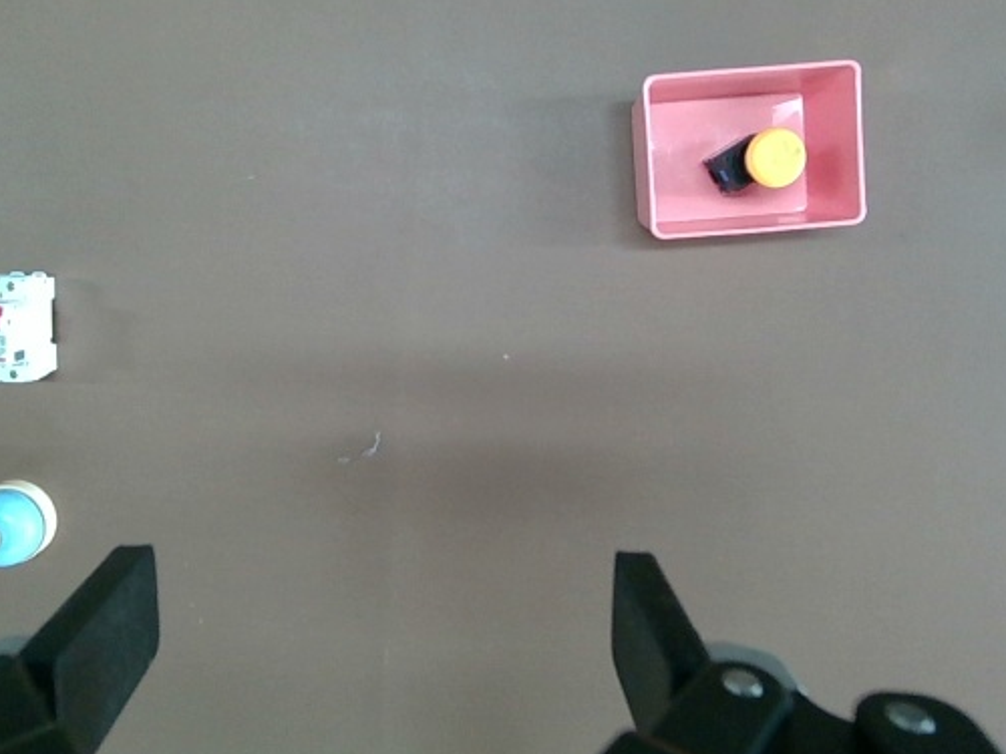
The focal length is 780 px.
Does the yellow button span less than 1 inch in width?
no
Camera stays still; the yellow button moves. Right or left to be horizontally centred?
left
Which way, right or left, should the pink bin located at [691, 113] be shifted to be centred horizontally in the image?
left
